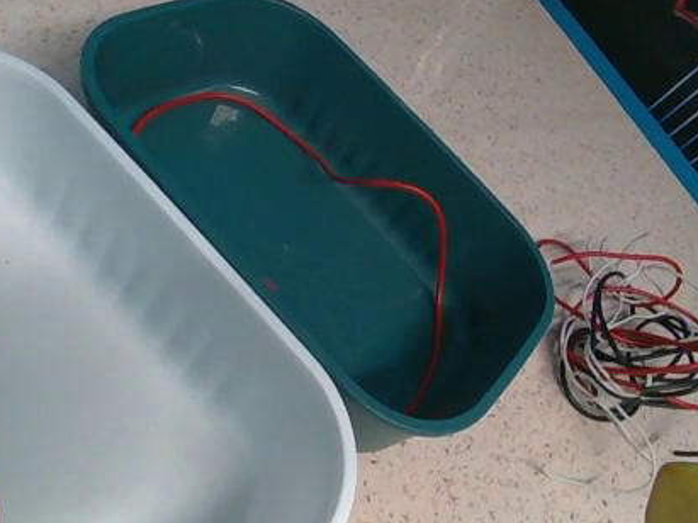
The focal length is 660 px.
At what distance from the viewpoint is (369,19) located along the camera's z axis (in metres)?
0.537

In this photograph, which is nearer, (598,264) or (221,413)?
(221,413)

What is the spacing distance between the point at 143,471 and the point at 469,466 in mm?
168

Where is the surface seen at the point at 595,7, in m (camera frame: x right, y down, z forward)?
(0.279, -0.288, 0.761)

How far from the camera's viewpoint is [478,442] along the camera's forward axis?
1.165 ft

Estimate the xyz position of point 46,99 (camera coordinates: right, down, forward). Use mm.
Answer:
(-124, -66, 262)

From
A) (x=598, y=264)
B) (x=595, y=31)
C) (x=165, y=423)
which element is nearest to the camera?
(x=165, y=423)

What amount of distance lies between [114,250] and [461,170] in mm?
189

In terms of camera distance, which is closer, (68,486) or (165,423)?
(68,486)

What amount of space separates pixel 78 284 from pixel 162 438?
0.078 meters

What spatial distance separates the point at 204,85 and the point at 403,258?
0.156 metres

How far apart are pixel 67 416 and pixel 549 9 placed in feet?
2.338

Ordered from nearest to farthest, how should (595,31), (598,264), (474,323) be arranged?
(474,323), (598,264), (595,31)

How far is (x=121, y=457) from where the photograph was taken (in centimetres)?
25.8

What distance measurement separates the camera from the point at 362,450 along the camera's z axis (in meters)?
0.299

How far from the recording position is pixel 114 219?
10.74 inches

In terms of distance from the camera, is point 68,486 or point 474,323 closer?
point 68,486

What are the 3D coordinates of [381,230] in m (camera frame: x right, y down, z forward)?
(0.019, -0.019, 0.400)

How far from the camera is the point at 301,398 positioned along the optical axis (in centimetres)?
25.3

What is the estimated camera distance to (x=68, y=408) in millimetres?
258

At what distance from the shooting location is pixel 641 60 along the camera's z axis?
733mm

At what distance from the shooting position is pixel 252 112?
40.2 cm

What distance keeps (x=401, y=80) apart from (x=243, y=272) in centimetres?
30.3
